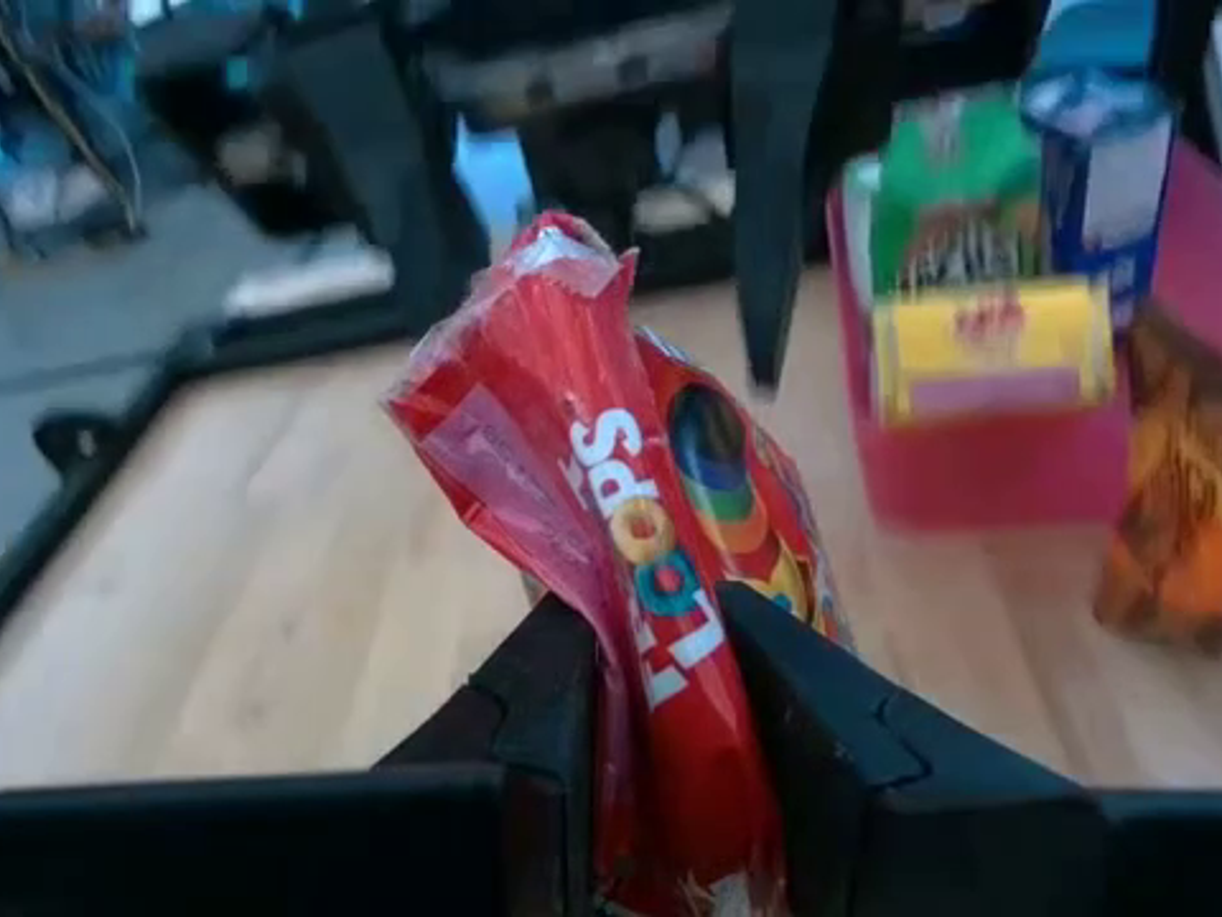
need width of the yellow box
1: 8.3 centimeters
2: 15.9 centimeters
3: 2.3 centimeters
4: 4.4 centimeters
4

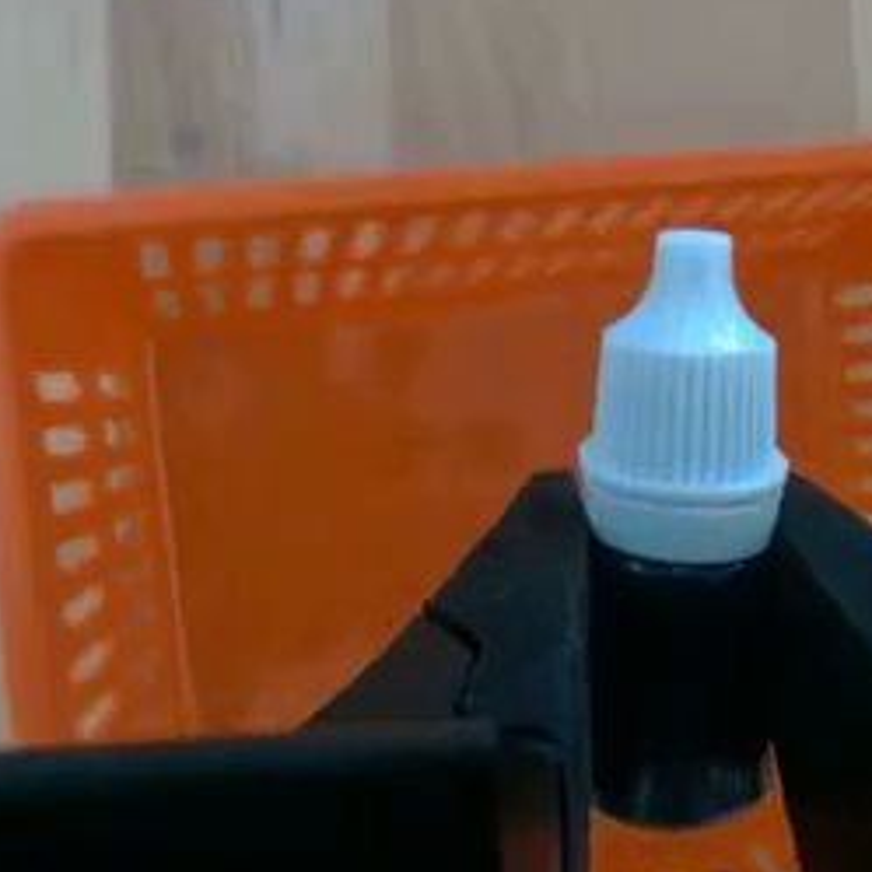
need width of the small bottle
1.4 centimeters

